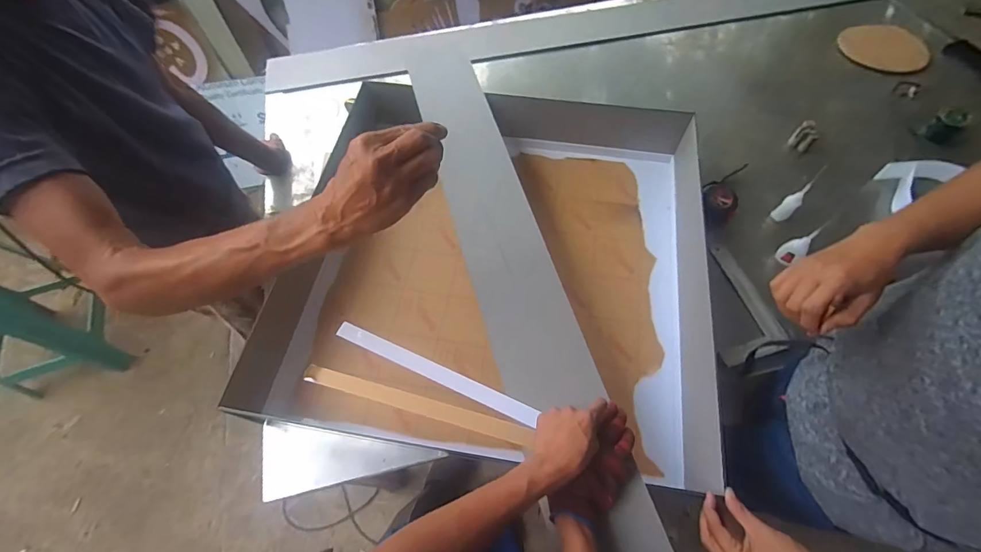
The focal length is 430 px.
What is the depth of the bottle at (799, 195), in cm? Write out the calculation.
Edges: (773, 220), (827, 166)
Physical size ≈ 16.7 cm
Size in the image = √((827 - 773)² + (220 - 166)²) = 76 px
Depth = focal length · physical size / size in the image = 430 · 16.7 / 76 = 94.5 cm
